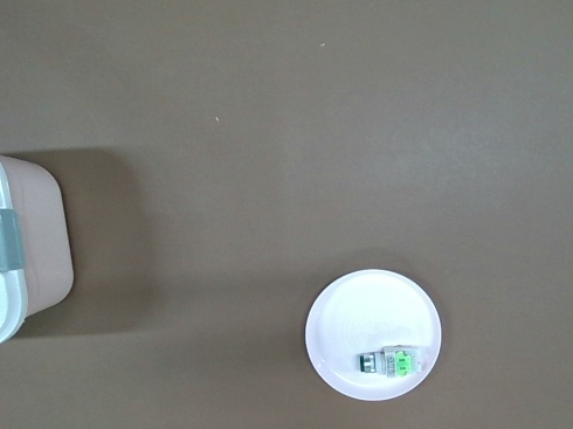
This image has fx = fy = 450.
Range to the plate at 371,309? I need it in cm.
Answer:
about 62.0 cm
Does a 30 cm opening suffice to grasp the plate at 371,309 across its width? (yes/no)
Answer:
yes
